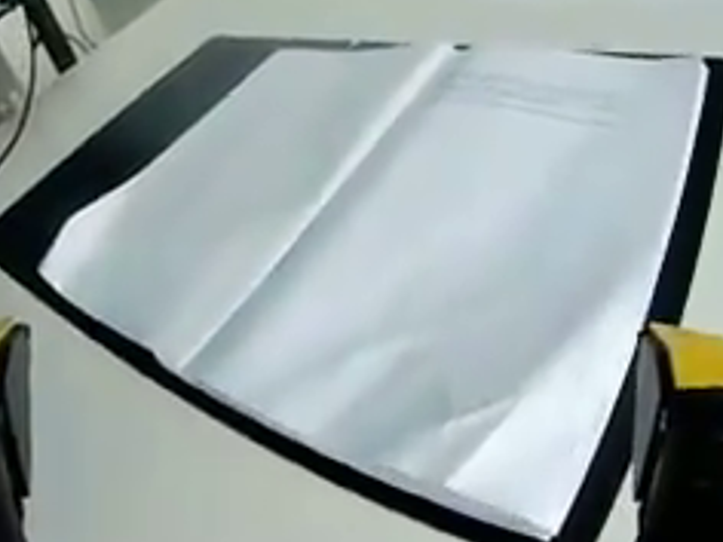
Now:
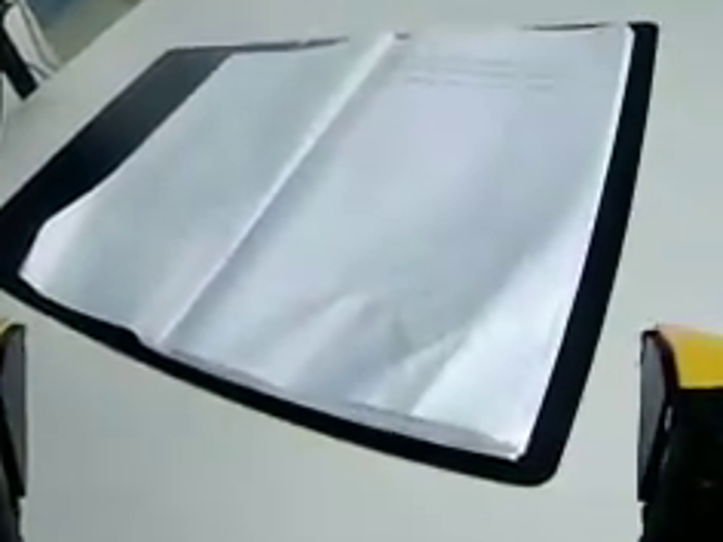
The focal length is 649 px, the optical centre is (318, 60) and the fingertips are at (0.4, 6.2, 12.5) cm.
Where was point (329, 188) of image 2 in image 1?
[374, 212]
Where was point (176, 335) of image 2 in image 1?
[198, 362]
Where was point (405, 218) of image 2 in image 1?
[454, 259]
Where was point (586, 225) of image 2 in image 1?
[646, 288]
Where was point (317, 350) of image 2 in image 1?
[350, 399]
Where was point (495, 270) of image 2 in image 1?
[546, 332]
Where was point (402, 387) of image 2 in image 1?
[439, 454]
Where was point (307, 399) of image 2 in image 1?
[336, 453]
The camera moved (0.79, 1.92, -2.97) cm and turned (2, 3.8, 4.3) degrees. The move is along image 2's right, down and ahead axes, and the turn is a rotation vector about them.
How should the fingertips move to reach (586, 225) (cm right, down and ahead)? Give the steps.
In image 1: (646, 288)
Lens distortion: too large to triangulate
Estimated depth ~ 28.1 cm
Right of the camera ~ 12.7 cm
Down from the camera ~ 7.8 cm
From the fingertips = (right, down, depth) - fingertips = (12.7, 7.8, 28.1) - (0.4, 6.2, 12.5) = (12.3, 1.6, 15.6) cm
Would closing now pinch that exact spot? no
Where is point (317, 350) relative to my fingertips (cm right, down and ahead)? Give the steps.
In image 1: (350, 399)
Lens distortion: too large to triangulate
Estimated depth ~ 27.1 cm
Right of the camera ~ -0.1 cm
Down from the camera ~ 13.1 cm
From the fingertips = (right, down, depth) - fingertips = (-0.1, 13.1, 27.1) - (0.4, 6.2, 12.5) = (-0.5, 6.9, 14.6) cm
Would closing now pinch that exact spot? no
